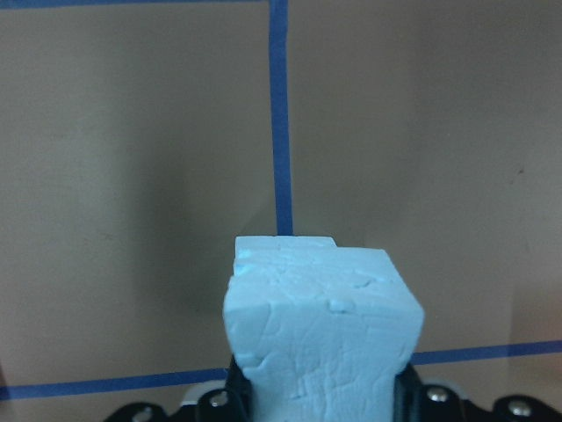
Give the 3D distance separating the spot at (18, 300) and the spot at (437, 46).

0.300 meters

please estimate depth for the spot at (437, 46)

0.238 meters

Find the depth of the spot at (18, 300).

0.257 meters

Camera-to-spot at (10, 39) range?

0.220 meters

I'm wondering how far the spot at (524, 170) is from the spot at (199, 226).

0.210 meters

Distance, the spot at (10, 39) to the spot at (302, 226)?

0.195 meters

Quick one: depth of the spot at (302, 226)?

0.258 meters

